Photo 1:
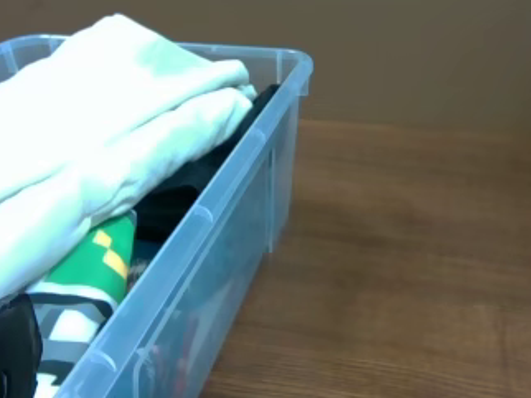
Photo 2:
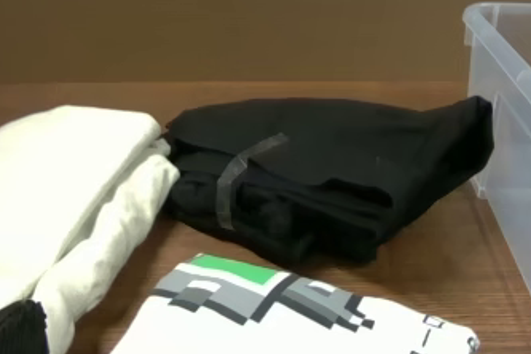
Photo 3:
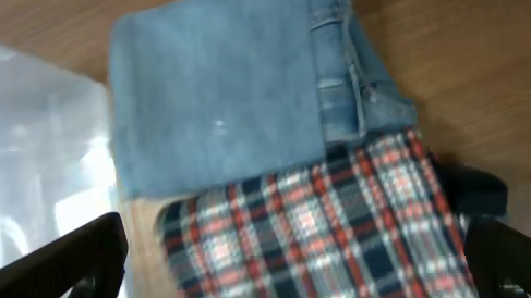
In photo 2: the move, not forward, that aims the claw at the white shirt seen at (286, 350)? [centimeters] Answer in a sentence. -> In its own frame, the gripper should go toward the white shirt seen at (286, 350) by 0.7 cm to the left and 13.0 cm down.
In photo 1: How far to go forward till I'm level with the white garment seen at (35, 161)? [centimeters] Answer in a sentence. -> The along-axis distance from the fingertips to the white garment seen at (35, 161) works out to 17.2 cm.
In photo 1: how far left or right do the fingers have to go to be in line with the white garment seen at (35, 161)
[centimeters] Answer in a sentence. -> With respect to the gripper tips, the lateral displacement of the white garment seen at (35, 161) is 14.4 cm to the left.
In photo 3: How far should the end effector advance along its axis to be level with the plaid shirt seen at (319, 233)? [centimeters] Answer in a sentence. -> The axial distance from the jaws to the plaid shirt seen at (319, 233) is 12.0 cm.
